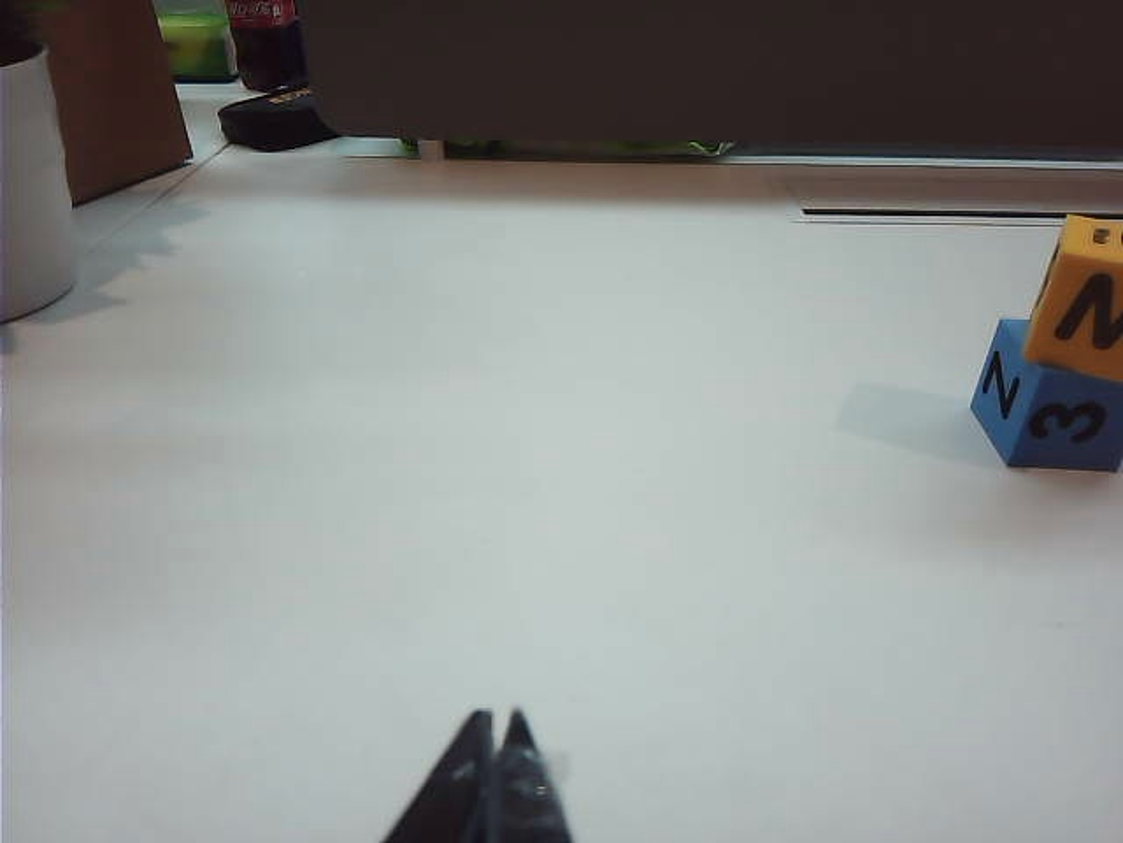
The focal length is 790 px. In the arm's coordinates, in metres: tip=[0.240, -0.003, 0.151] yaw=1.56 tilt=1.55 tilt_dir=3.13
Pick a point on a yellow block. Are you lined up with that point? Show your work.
Yellow block: at (1074, 334)
Going straight down, the gripper lands: below the image
Gap right in the image ≈ 0.213 m
Gap up in the image ≈ 0.242 m
Image right, in the arm's axes = (cos(yaw), sin(yaw)) = (cos(1.56), sin(1.56)) = (0.011, 1.000)
Image up, in the arm's axes = (-sin(yaw), cos(yaw)) = (-1.000, 0.011)
Move = gap right × image right + gap up × image up = 0.213 × (0.011, 1.000) + 0.242 × (-1.000, 0.011) = (-0.240, 0.216) m
Goal = tip + move = (0.240, -0.003) + (-0.240, 0.216) = (0.000, 0.213) m
Distance to move = √((-0.240)² + 0.216²) = 0.323 m
Lined up (within 0.02 m)? 0.323 ≥ 0.02, so no
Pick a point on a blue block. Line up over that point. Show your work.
Blue block: at (1046, 417)
Going straight down, the gripper lands: below the image
Gap right in the image ≈ 0.212 m
Gap up in the image ≈ 0.242 m
Image right, in the arm's axes = (cos(yaw), sin(yaw)) = (cos(1.56), sin(1.56)) = (0.011, 1.000)
Image up, in the arm's axes = (-sin(yaw), cos(yaw)) = (-1.000, 0.011)
Move = gap right × image right + gap up × image up = 0.212 × (0.011, 1.000) + 0.242 × (-1.000, 0.011) = (-0.240, 0.215) m
Goal = tip + move = (0.240, -0.003) + (-0.240, 0.215) = (0.000, 0.212) m
Distance to move = √((-0.240)² + 0.215²) = 0.322 m
Lined up to begin with (within 0.02 m)? 0.322 ≥ 0.02, so no
